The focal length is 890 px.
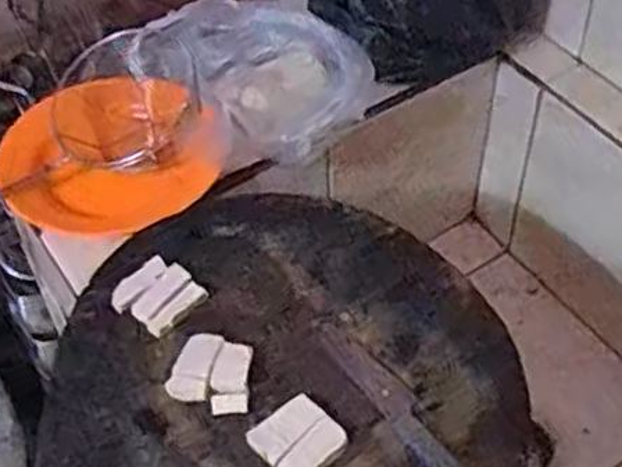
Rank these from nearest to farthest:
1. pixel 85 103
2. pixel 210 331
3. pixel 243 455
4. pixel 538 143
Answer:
pixel 243 455 < pixel 210 331 < pixel 85 103 < pixel 538 143

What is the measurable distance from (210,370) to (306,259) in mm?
138

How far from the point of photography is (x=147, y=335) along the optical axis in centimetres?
68.4

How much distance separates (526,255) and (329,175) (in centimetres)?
33.2

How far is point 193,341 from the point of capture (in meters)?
0.67

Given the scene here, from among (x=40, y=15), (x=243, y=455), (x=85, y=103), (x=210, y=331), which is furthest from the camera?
(x=40, y=15)

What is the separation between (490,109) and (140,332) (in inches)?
20.99

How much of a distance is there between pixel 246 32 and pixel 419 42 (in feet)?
0.59

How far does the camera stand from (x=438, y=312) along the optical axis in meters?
0.69

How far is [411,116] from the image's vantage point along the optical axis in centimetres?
97.6

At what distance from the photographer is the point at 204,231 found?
751mm

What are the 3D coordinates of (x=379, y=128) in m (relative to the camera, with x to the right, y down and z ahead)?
(0.076, -0.114, 0.966)

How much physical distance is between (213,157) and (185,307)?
20.2 cm

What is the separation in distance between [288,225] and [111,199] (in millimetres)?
193

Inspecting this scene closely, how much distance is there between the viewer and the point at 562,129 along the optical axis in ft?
3.29

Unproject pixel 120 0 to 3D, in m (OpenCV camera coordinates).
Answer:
(-0.305, -0.374, 1.441)

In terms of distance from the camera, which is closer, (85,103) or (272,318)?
(272,318)

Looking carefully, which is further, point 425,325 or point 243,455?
point 425,325

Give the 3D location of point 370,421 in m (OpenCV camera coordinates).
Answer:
(0.043, 0.134, 0.635)

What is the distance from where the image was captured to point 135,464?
2.033 ft

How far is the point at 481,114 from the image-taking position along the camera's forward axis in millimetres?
1032

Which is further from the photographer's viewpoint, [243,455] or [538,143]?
[538,143]

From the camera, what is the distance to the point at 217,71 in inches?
36.15
